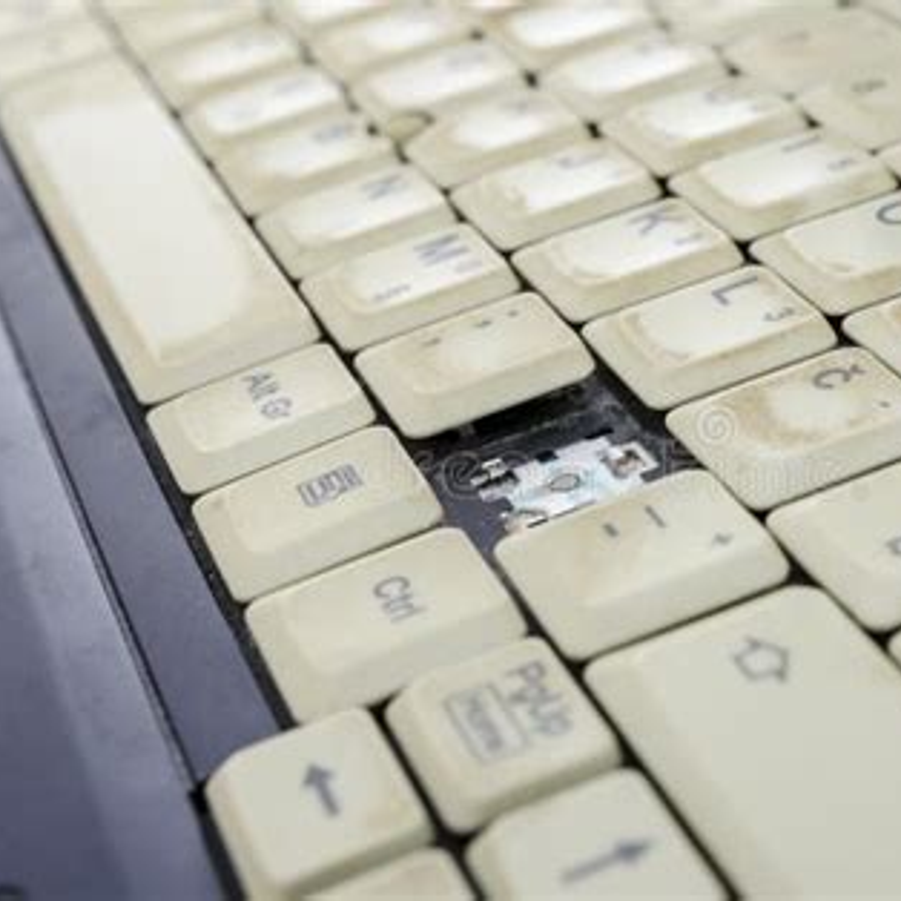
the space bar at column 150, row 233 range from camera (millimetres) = 340
